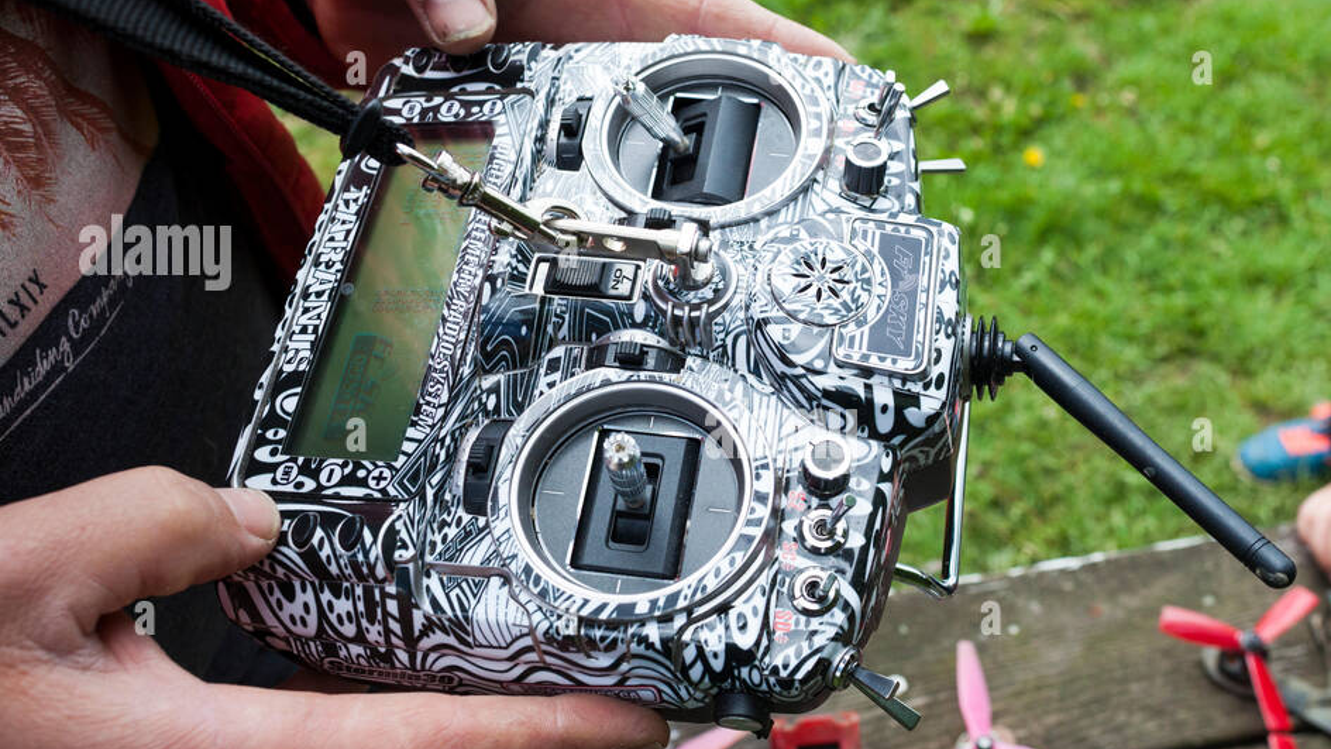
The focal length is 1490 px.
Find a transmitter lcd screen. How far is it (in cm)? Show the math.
Location: (388, 309)
Edge pixels: (336, 456), (453, 126)
Apparent size = √((453 - 336)² + (456 - 126)²) = 350 px
Real size ≈ 7.5 cm
Depth = focal length · real size / apparent size = 1490 · 7.5 / 350 = 31.9 cm
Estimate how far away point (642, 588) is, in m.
0.291
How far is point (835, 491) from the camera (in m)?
0.294
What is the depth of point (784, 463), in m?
0.297
